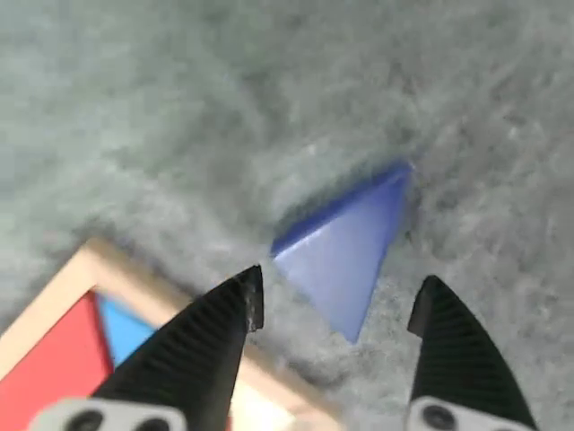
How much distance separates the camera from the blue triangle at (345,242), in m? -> 0.124 m
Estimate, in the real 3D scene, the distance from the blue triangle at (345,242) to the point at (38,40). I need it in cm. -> 9.7 cm
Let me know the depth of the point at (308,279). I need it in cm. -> 13.1 cm
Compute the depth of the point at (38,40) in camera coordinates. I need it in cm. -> 10.0 cm
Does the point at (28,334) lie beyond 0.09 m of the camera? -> yes
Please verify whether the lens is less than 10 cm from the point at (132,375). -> yes
